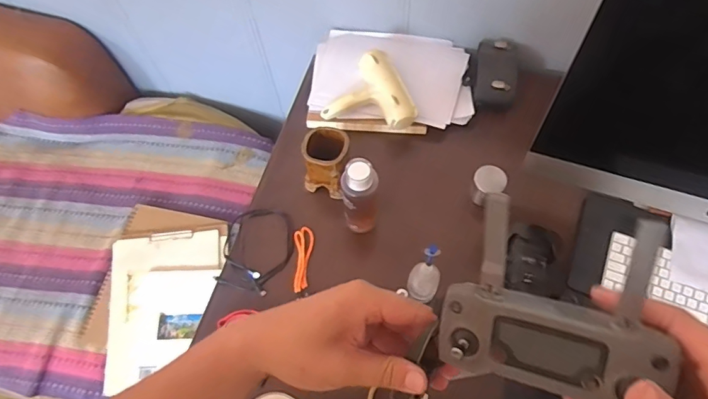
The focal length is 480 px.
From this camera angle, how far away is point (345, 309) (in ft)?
1.133

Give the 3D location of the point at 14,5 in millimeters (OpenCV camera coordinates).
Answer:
(-1026, -584, 1449)

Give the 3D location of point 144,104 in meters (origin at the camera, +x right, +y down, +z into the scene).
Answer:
(-0.690, -0.314, 1.577)

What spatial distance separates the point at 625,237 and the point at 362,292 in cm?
73.4

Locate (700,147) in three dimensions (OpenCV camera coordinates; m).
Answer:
(0.737, -0.110, 1.001)

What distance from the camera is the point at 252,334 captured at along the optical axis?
35.3 centimetres

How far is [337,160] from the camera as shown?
89.4 cm

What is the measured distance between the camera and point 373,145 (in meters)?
1.047

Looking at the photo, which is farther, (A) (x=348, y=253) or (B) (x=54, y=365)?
(B) (x=54, y=365)

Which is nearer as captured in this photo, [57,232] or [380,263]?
[380,263]

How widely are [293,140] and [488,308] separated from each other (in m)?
0.759

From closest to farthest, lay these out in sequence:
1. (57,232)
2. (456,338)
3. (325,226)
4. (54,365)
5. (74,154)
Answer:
(456,338) → (325,226) → (54,365) → (57,232) → (74,154)

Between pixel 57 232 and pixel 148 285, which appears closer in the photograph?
pixel 148 285

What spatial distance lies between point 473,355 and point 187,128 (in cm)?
139.1

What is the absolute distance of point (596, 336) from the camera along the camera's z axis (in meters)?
0.284

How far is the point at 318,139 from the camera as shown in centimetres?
92.4

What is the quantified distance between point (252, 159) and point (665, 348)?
4.341 ft

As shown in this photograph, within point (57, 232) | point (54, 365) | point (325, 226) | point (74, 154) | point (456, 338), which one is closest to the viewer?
point (456, 338)

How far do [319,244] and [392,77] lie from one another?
0.383 m

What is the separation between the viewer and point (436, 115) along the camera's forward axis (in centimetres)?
102.8

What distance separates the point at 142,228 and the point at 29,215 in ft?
1.206

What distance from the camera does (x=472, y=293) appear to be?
1.057 ft

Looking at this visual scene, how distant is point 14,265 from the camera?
51.80 inches
